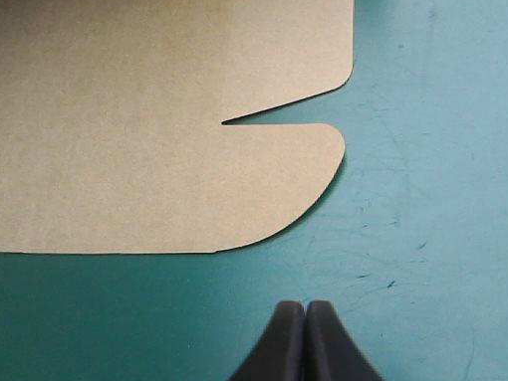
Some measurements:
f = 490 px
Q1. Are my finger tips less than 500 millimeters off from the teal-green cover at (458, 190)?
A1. yes

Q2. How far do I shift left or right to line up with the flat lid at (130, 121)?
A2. 131 millimeters to the left

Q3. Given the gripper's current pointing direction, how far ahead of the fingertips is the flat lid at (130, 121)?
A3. ~278 millimeters

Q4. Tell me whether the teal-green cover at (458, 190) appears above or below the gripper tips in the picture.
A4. above

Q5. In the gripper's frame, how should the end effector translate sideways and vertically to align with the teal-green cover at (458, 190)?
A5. 105 millimeters to the right, 33 millimeters down

